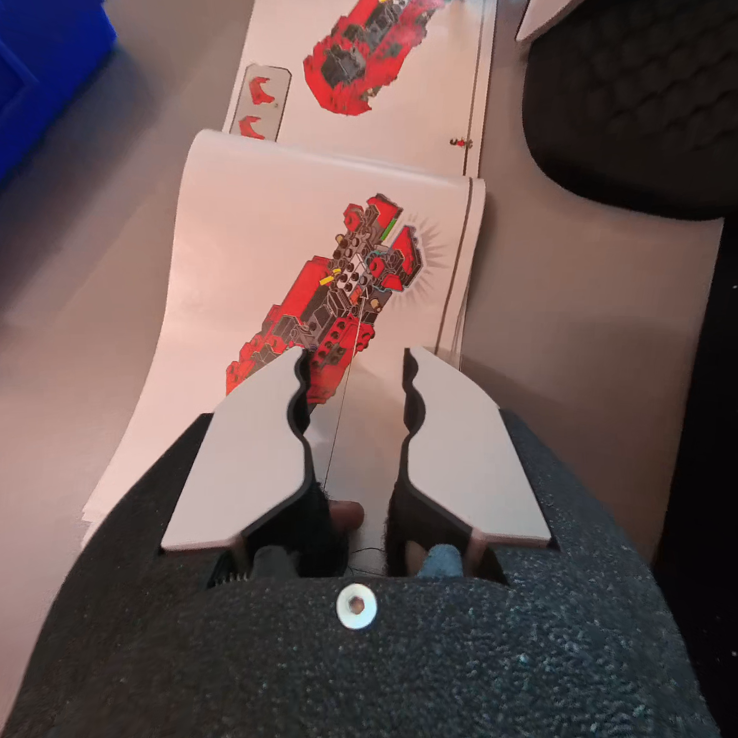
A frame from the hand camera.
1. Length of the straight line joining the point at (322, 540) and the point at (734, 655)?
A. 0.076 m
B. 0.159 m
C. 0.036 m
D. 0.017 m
B
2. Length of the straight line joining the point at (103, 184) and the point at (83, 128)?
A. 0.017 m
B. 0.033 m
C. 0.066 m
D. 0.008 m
B
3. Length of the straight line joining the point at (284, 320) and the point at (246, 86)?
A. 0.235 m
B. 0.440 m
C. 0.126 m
C
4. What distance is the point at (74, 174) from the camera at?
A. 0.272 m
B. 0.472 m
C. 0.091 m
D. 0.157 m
D
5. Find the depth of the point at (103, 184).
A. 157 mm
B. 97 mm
A
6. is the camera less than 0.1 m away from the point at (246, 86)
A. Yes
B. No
B
